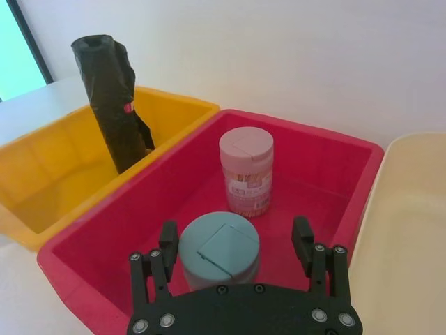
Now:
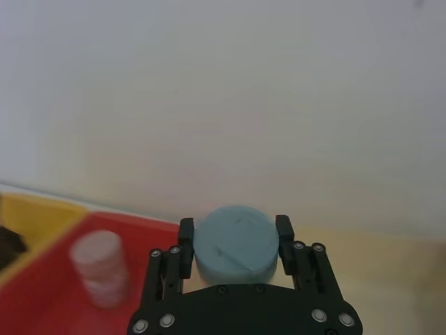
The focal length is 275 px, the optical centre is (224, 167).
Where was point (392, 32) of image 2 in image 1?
out of view
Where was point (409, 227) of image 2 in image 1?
out of view
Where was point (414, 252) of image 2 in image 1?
out of view
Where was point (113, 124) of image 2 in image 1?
[257, 4]
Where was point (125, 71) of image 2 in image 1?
out of view
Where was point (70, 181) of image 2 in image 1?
[190, 85]
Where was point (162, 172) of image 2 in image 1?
[310, 71]
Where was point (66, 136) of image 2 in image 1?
[193, 27]
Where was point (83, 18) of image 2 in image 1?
out of view
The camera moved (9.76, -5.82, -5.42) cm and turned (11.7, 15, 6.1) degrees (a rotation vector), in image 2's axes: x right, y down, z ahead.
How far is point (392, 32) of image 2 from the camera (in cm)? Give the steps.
Match in image 1: out of view, so can't triangulate
Estimated depth ~ 24.8 cm
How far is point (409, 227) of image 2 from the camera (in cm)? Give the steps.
Match in image 1: out of view, so can't triangulate
Estimated depth ~ 34.3 cm
